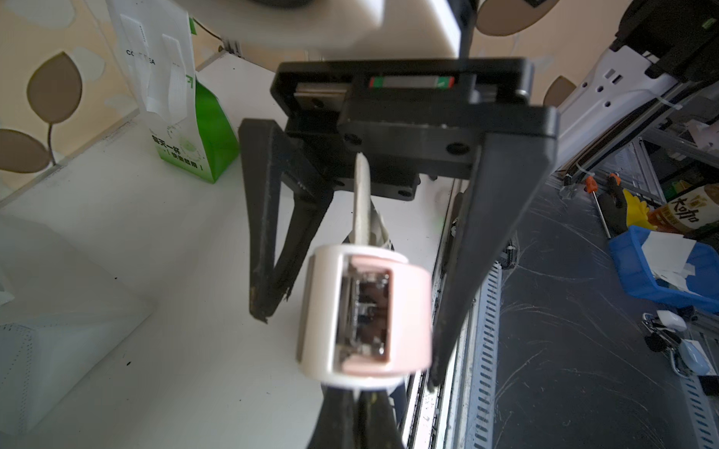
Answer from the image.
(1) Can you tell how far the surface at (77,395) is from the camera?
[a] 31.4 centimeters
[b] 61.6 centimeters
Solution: a
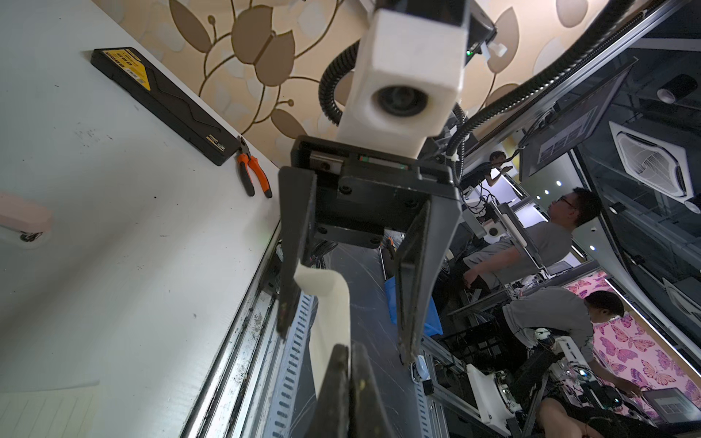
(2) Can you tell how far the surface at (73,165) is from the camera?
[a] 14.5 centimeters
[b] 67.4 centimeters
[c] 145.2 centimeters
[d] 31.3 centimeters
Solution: d
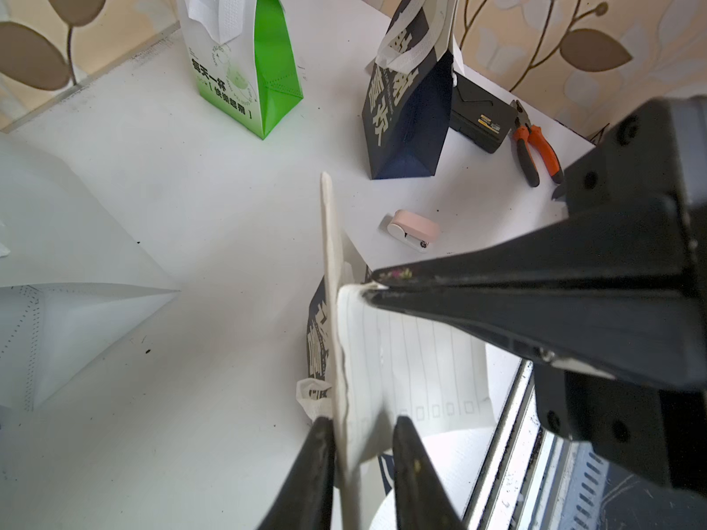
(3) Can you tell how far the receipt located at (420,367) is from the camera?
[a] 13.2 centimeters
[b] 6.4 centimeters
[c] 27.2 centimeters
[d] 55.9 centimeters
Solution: a
